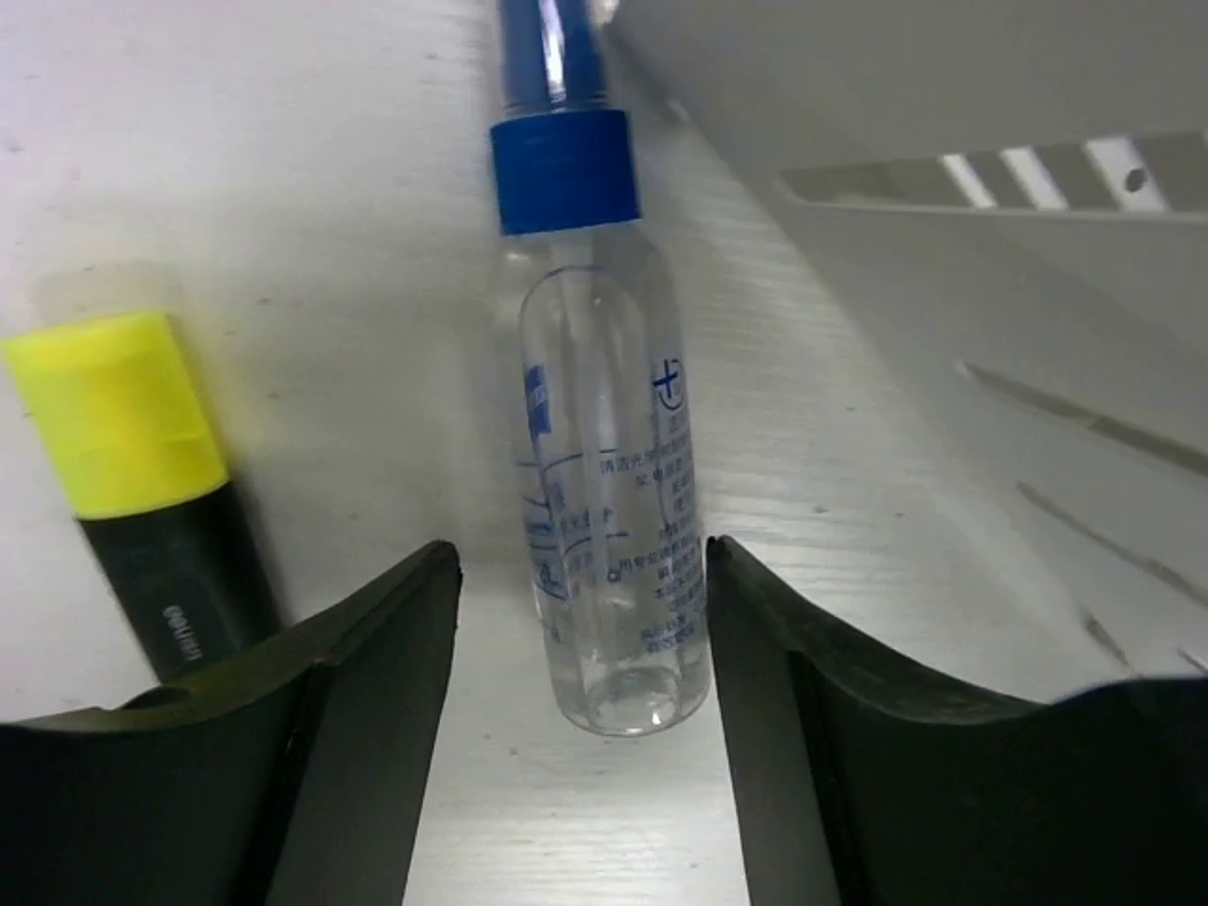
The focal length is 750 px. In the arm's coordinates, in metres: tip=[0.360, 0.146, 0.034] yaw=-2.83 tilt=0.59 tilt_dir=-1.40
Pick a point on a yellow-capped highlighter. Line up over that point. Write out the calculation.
Yellow-capped highlighter: pixel (106, 385)
Where the gripper would land: (581, 554)
Error right in the image ≈ -0.078 m
Error up in the image ≈ 0.039 m
Image right, in the arm's axes = (cos(yaw), sin(yaw)) = (cos(-2.83), sin(-2.83)) = (-0.952, -0.307)
Image up, in the arm's axes = (-sin(yaw), cos(yaw)) = (0.307, -0.952)
Move = error right · image right + error up · image up = -0.078 · (-0.952, -0.307) + 0.039 · (0.307, -0.952) = (0.086, -0.013) m
Goal = tip + move = (0.360, 0.146) + (0.086, -0.013) = (0.446, 0.133) m
Distance to move = √(0.086² + (-0.013)²) = 0.087 m
Lined up already (within 0.02 m)? 0.087 ≥ 0.02, so no
